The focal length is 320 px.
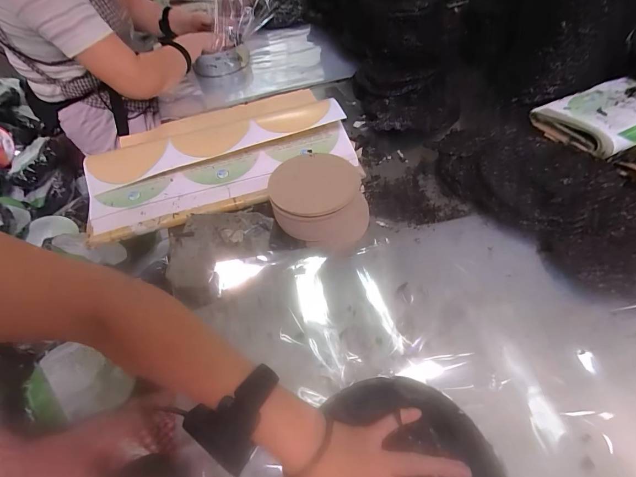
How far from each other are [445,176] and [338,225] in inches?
9.57

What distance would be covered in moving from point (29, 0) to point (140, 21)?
470mm

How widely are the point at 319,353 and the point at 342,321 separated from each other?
51 mm

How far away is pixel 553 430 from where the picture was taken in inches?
13.28

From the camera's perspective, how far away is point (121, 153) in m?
0.64

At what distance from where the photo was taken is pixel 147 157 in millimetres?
629

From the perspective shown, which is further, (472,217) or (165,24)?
(165,24)

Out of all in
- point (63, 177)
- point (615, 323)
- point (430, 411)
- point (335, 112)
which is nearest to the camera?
point (430, 411)

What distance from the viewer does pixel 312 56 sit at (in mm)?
970

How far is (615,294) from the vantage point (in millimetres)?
408

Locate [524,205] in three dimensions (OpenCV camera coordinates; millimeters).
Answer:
(320, -52, 501)

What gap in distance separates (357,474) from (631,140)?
699mm

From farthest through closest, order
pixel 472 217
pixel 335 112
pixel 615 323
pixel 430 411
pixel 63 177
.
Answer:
pixel 63 177
pixel 335 112
pixel 472 217
pixel 615 323
pixel 430 411

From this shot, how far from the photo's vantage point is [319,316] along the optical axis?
43.6 cm

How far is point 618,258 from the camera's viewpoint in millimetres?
436

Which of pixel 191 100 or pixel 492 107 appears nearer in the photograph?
pixel 492 107

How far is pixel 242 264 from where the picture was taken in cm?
48.1

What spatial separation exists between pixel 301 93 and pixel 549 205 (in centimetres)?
62.8

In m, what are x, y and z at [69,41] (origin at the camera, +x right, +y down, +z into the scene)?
(-0.526, -0.418, 0.684)

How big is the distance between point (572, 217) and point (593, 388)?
240mm

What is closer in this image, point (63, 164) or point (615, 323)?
point (615, 323)

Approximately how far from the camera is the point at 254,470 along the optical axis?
341 mm

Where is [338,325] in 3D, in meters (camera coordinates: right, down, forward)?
(0.027, 0.115, 0.429)
